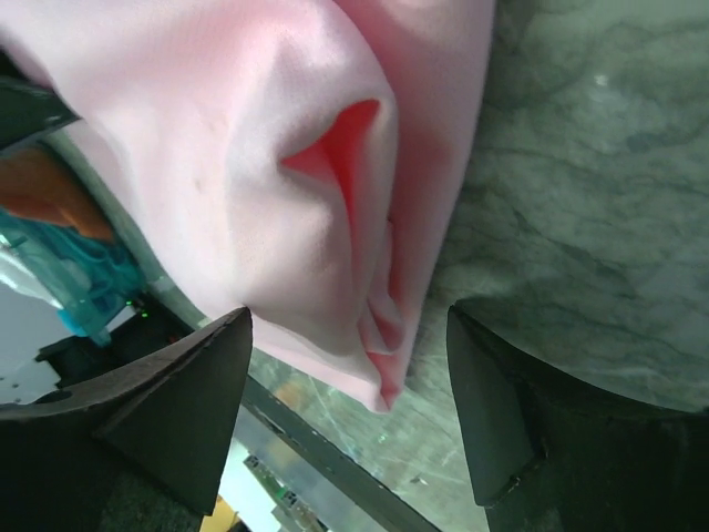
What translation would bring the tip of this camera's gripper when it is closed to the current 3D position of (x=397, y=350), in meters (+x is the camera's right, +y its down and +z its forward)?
(0.018, 0.013, 0.009)

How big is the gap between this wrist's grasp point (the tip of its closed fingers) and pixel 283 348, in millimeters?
51

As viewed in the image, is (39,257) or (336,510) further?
(336,510)

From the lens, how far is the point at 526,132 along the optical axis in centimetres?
9.3

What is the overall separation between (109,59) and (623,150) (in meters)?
0.151

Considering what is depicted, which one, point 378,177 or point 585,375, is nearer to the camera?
point 378,177

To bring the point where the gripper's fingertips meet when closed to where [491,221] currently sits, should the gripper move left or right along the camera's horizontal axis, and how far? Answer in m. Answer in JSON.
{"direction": "right", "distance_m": 0.039}

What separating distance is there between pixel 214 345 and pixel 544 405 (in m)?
0.079

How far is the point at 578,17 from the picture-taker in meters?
0.074

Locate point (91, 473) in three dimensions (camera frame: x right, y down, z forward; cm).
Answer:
(-4.0, 3.1, 6.3)

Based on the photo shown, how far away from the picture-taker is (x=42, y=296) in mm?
470

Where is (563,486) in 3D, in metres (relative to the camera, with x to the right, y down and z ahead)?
(0.029, 0.032, 0.063)

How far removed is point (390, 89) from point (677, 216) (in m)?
0.061

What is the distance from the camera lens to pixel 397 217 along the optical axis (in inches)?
4.75

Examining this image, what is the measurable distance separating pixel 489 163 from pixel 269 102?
52 millimetres

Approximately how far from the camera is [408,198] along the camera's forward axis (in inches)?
4.50

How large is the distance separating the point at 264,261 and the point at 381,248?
0.107 ft

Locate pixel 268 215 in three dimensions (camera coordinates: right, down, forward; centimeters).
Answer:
(-2.3, -1.2, 10.8)

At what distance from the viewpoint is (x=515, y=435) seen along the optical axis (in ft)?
0.263

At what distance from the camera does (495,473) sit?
0.092m

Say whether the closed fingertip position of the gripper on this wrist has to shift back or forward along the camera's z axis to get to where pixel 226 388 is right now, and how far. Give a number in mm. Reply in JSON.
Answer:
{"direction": "back", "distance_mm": 28}

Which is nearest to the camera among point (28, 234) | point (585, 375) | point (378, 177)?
point (378, 177)

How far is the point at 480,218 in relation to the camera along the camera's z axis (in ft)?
0.380

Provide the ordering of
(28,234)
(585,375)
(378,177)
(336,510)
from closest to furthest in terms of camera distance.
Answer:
(378,177), (585,375), (28,234), (336,510)

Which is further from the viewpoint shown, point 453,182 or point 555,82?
point 453,182

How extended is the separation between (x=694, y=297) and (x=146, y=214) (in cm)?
20.4

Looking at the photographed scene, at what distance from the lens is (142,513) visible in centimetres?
7.9
